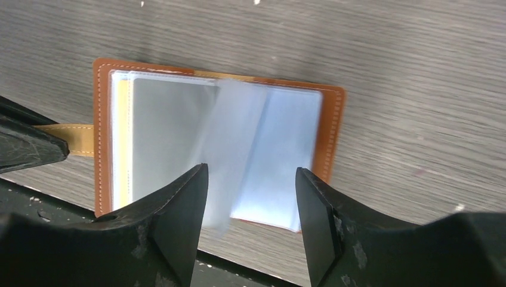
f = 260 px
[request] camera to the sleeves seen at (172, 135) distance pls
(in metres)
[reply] 0.166 meters
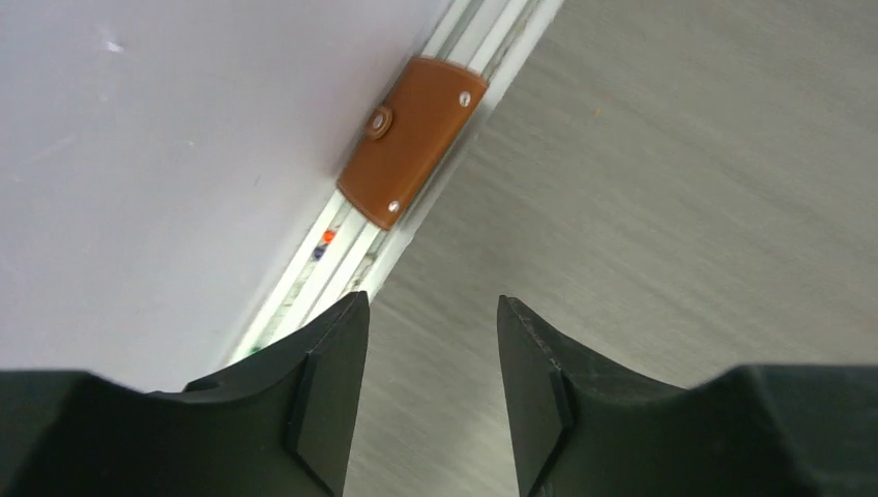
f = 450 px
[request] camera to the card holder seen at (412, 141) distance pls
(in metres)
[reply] 0.265 meters
